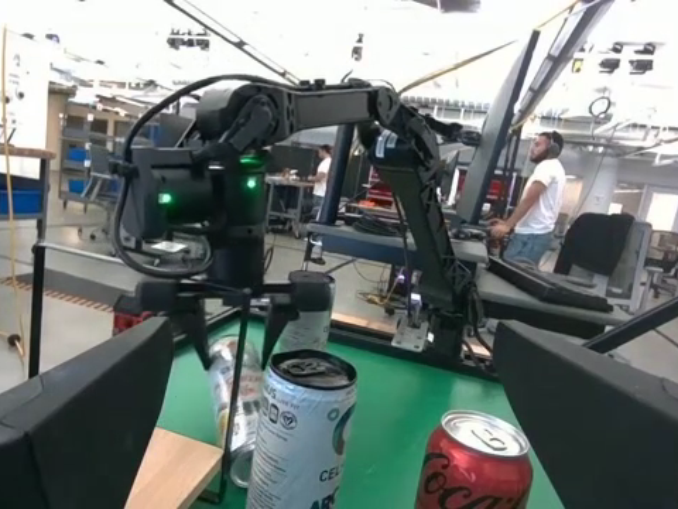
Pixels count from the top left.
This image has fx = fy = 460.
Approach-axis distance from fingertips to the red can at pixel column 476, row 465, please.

0.112 m

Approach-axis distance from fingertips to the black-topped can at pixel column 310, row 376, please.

0.129 m

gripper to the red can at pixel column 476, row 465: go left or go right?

right

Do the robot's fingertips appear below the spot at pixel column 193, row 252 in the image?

yes

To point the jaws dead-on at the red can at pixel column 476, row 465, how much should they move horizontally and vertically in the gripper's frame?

0.096 m right, then 0.148 m down

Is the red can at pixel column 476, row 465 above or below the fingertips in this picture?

below

